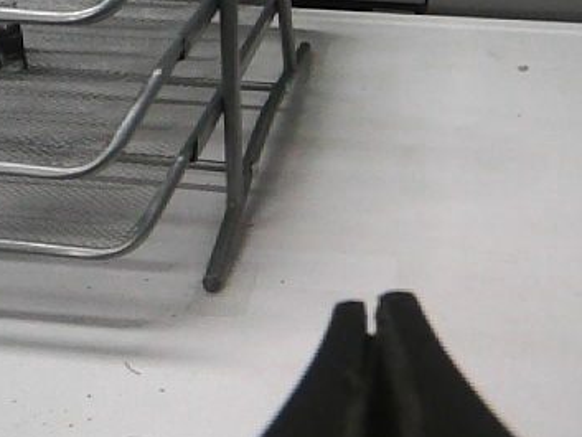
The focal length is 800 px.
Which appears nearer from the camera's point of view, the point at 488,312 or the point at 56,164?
the point at 56,164

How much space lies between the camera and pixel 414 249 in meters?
0.449

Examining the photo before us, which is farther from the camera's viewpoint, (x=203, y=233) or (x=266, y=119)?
(x=266, y=119)

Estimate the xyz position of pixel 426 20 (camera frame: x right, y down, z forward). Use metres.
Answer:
(0.115, -0.169, 0.674)

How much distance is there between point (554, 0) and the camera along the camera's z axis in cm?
64.3

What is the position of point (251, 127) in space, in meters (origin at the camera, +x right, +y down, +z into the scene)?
(-0.026, -0.060, 0.534)

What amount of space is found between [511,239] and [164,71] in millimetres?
215

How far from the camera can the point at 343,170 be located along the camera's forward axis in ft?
1.677

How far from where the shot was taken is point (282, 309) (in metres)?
0.421

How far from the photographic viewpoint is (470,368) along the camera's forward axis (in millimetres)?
381

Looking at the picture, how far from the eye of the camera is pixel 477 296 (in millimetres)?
418

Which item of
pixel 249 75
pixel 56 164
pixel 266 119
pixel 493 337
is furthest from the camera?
pixel 249 75

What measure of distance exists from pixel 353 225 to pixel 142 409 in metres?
0.156

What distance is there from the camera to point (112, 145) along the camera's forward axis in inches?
13.63

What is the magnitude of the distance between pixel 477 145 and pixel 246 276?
0.609ft

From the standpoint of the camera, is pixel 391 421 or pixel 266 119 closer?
pixel 391 421

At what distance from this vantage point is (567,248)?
44.1 centimetres

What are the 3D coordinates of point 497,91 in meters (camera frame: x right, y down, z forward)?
(0.151, -0.093, 0.578)

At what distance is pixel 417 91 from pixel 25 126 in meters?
0.268

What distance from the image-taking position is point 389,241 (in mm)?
455

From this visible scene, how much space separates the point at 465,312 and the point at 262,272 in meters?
0.110

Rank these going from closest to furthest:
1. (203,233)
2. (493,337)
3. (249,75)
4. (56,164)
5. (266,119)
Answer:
1. (56,164)
2. (493,337)
3. (203,233)
4. (266,119)
5. (249,75)

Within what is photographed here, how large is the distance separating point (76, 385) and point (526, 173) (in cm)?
28.5
